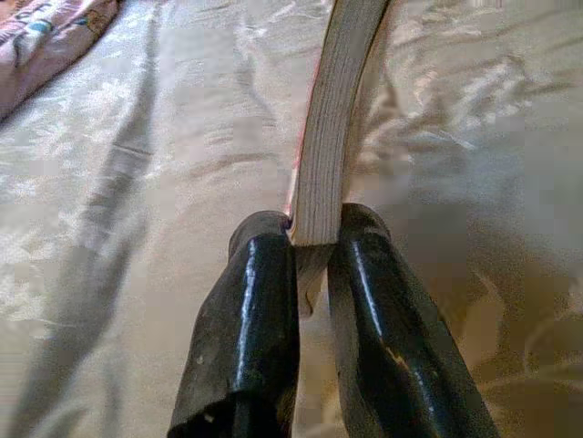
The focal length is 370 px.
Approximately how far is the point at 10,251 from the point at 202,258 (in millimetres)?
177

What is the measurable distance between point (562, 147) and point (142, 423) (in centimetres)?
32.1

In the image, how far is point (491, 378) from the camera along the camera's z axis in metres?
0.166

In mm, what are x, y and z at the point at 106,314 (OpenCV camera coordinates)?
(-120, 64, 236)

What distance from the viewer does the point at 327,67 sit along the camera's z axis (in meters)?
0.072

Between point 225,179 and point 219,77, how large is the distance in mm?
202

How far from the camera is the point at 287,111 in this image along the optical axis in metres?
0.367

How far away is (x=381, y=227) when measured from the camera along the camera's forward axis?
76 mm

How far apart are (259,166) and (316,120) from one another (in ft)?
0.790

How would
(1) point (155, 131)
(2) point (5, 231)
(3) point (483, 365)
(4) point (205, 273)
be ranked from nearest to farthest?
(3) point (483, 365) < (4) point (205, 273) < (2) point (5, 231) < (1) point (155, 131)

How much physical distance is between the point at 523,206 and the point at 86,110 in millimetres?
482

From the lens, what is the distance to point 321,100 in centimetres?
7.3

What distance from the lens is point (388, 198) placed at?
9.94 inches

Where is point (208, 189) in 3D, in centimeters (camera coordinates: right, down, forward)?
(-6.8, -2.4, 30.5)

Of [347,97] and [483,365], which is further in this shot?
[483,365]

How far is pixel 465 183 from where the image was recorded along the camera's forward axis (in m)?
0.249

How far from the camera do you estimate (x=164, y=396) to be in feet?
0.626

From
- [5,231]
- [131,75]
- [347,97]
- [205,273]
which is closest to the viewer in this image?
[347,97]

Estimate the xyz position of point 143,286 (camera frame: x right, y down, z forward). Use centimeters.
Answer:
(-9.9, 4.7, 24.6)

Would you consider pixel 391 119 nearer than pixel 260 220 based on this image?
No

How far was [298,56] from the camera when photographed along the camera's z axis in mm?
449

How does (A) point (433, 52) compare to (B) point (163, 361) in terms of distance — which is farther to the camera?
(A) point (433, 52)

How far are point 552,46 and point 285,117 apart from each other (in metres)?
0.273
